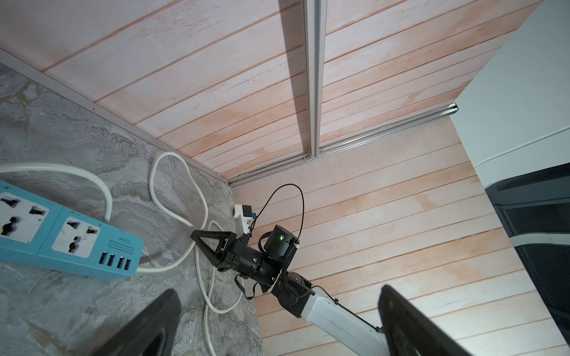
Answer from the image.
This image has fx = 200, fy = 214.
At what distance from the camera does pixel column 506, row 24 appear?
19in.
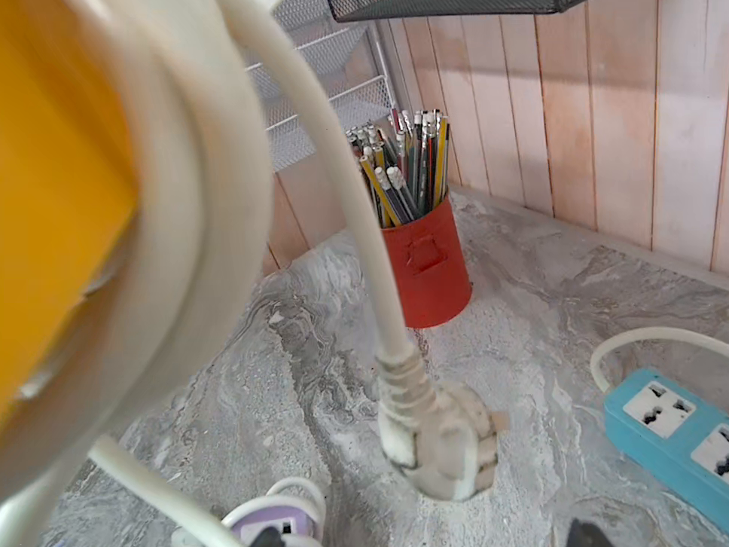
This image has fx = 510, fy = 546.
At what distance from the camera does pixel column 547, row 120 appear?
23in.
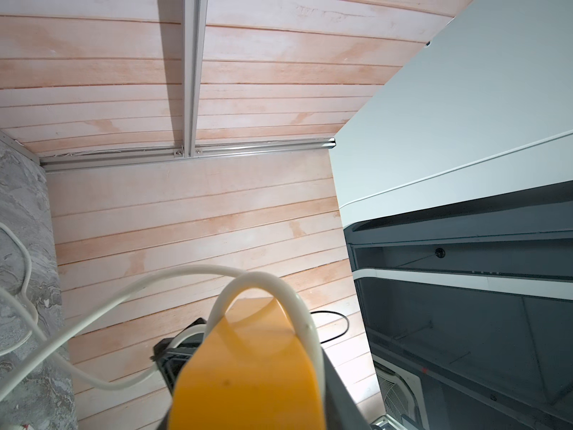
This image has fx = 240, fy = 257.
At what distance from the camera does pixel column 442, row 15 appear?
21in.
